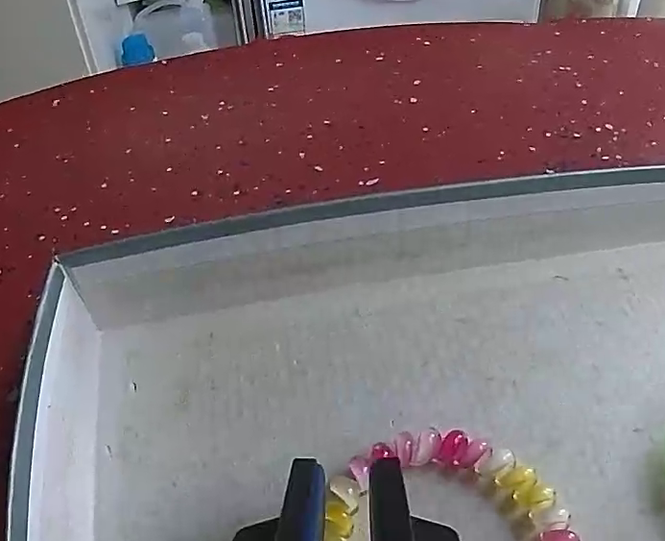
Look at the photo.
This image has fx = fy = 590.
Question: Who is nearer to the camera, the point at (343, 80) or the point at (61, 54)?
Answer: The point at (343, 80) is closer.

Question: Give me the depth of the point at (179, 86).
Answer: Roughly 28.4 cm from the viewpoint.

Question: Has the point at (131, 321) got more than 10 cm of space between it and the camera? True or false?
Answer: True.

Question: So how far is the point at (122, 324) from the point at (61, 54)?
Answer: They're about 73.8 cm apart.

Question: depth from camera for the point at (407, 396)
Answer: The point at (407, 396) sits about 15.9 cm away.

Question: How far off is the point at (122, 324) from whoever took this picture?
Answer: Depth: 17.8 cm.

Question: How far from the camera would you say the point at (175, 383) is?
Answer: 16.7 cm or so.

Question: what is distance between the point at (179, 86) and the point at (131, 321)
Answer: roughly 15.3 cm

